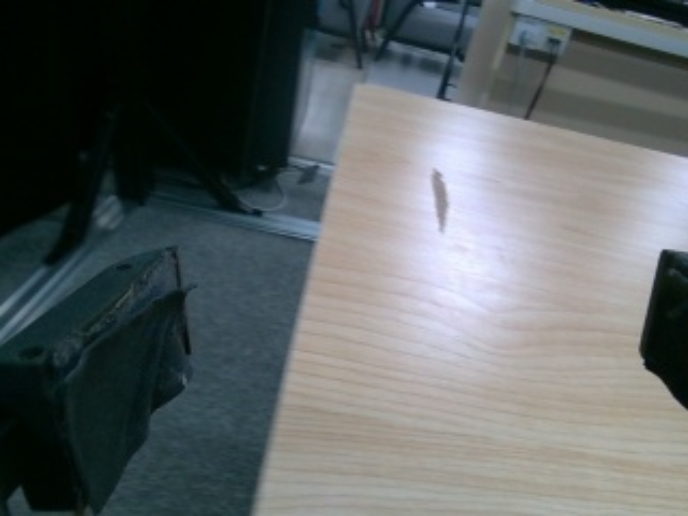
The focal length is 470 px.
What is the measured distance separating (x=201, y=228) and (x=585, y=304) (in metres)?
1.20

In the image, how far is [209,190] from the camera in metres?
1.37

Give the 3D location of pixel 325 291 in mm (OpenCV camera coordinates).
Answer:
(-8, 15, 214)

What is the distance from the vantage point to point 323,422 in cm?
15.9

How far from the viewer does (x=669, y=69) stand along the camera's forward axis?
4.241ft

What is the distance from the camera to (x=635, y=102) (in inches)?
53.32

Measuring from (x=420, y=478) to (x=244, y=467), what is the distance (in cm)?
73.2

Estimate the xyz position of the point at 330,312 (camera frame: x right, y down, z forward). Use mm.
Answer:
(-6, 24, 203)

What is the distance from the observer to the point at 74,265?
110.5cm

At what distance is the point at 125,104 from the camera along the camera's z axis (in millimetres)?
1192

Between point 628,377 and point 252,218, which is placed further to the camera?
point 252,218

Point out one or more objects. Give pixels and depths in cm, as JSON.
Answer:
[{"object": "dark scuff", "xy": [439, 198], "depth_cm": 31.2}]

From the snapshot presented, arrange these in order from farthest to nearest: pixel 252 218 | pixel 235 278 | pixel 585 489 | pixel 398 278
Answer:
pixel 252 218 > pixel 235 278 > pixel 398 278 > pixel 585 489

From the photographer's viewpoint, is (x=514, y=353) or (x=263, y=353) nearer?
(x=514, y=353)

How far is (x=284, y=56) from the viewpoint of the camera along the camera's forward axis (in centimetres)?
129.4

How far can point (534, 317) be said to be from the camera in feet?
0.75

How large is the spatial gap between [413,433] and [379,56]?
351.9cm

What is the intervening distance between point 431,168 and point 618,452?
23.1 cm
